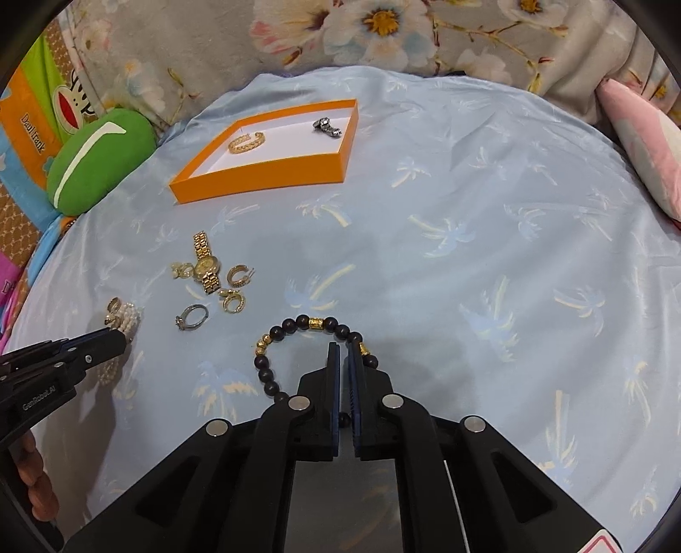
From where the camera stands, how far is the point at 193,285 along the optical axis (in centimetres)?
18.0

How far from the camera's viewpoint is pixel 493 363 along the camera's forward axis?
11.5 centimetres

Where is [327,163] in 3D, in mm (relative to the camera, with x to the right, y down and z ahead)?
(-14, -110, 217)

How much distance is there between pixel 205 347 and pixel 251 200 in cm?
15.5

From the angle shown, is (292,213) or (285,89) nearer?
(292,213)

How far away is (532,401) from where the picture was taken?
0.097 m

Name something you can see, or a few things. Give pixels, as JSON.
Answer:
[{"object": "black bead bracelet", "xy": [297, 325]}]

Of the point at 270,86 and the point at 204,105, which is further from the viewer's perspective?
the point at 204,105

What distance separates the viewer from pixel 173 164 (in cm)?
36.6

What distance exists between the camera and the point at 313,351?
137mm

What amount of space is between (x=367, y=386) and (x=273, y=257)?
125 millimetres

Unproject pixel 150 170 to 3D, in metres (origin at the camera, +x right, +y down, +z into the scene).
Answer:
(-0.382, -0.229, 0.382)

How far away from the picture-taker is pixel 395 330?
13.7 centimetres

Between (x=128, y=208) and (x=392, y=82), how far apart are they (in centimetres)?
48.4

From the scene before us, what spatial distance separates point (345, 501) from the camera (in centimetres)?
8.7

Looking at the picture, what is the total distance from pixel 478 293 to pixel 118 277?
0.327 m

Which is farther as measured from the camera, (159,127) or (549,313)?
(159,127)

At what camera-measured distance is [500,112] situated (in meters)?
0.273
